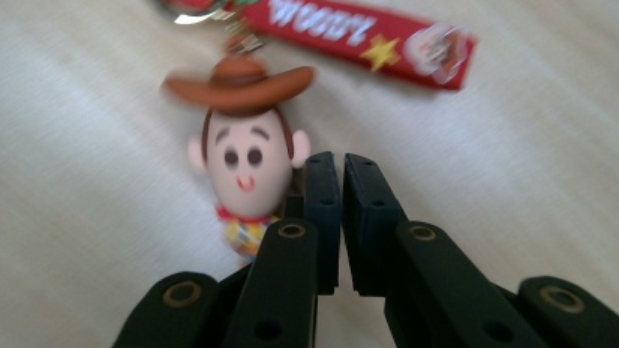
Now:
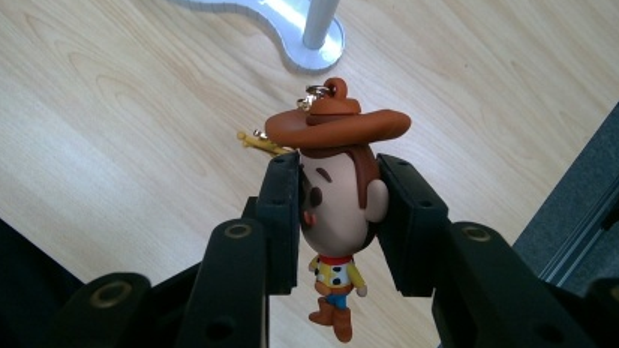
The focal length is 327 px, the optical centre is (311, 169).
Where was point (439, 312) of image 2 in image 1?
on the gripper
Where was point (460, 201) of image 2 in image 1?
out of view
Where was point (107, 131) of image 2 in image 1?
out of view
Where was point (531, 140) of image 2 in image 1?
out of view
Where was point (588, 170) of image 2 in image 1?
out of view
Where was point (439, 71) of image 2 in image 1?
out of view
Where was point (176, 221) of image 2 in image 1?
[50, 77]
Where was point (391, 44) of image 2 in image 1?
out of view
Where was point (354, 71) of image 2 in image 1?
out of view
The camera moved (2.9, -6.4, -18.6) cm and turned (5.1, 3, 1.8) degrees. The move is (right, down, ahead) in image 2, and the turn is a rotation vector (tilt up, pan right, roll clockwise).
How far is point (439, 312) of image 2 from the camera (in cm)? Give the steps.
In image 1: it moves with the camera, so can't triangulate
Depth ≈ 7.3 cm
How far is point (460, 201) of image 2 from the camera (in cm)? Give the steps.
In image 1: out of view, so can't triangulate
Depth ≈ 32.6 cm
